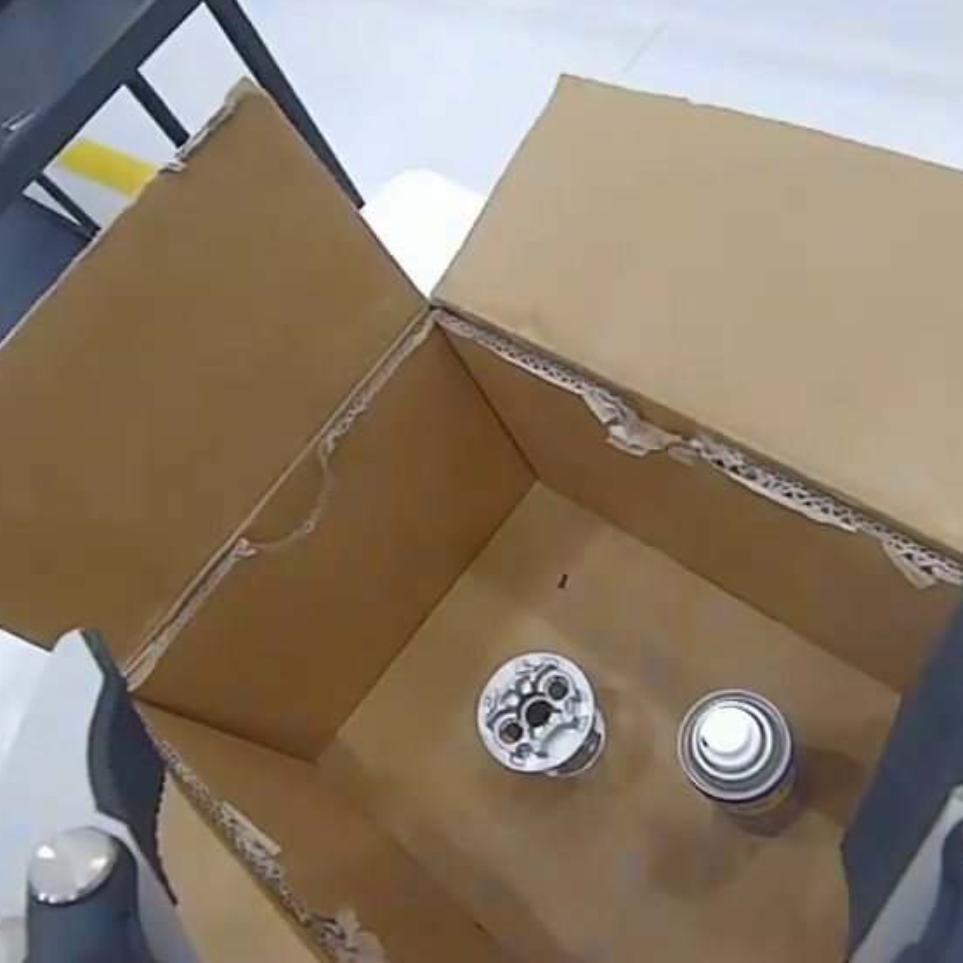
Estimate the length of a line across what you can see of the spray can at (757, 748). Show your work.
Physical size: about 4.1 cm
Edges: (707, 799), (785, 720)
Size in pixels = sqrt((785 - 707)^2 + (799 - 720)^2) = 111 px
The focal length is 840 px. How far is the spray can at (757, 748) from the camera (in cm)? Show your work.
Depth = focal length * physical size / size in pixels = 840 * 4.1 / 111 = 31.0 cm
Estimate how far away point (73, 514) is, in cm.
33.7
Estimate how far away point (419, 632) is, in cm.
50.1
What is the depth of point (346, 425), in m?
0.394
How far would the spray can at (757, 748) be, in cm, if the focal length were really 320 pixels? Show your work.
Depth = focal length * physical size / size in pixels = 320 * 4.1 / 111 = 11.8 cm
